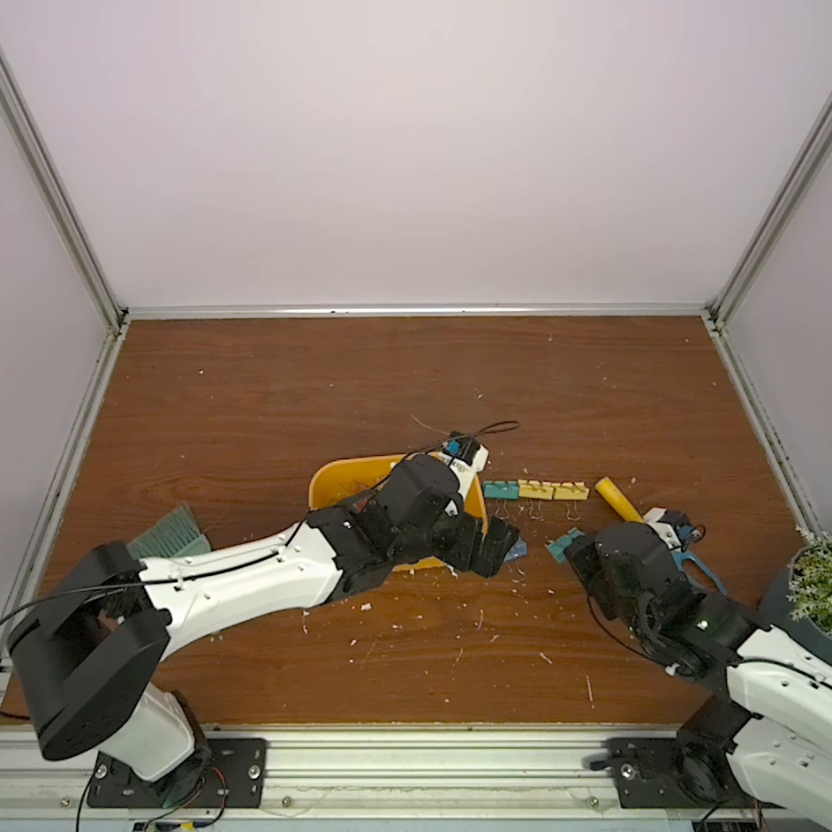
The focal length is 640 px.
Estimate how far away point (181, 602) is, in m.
0.467
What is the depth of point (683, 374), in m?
1.163
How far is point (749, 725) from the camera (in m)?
0.645
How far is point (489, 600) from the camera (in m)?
0.879
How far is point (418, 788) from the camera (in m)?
0.741
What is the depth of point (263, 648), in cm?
84.3
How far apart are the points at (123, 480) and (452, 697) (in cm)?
59.4
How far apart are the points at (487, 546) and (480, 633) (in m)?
0.203
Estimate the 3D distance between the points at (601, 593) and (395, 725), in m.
0.302
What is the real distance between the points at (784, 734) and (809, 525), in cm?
48.8
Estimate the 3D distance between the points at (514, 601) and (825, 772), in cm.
38.0
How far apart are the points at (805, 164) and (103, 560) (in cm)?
111.4
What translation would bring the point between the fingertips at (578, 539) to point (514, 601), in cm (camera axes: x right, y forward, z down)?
-7.9, 2.7, 9.2
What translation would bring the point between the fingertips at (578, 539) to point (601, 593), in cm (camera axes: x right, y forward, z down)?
-1.2, -12.3, 3.0
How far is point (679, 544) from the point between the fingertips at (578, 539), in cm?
13.2
